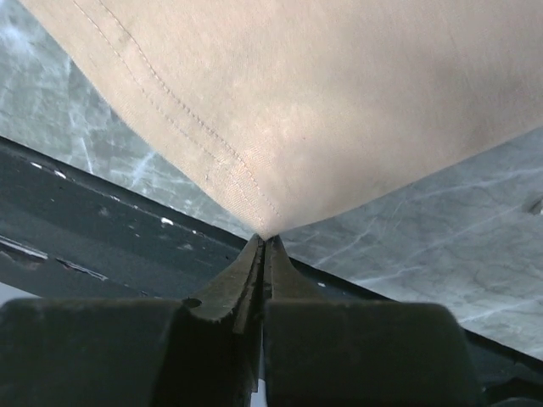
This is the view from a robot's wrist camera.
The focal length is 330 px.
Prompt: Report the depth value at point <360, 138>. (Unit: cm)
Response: Approx. 11.2 centimetres

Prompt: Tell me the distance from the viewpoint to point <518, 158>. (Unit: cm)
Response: Approx. 10.5 centimetres

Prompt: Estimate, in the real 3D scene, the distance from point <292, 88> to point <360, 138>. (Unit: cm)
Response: Approx. 2.8 centimetres

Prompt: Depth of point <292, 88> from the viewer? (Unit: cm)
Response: Approx. 10.8 centimetres

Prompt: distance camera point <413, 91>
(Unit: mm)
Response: Approx. 99 millimetres

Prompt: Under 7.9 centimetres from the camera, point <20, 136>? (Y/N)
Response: N

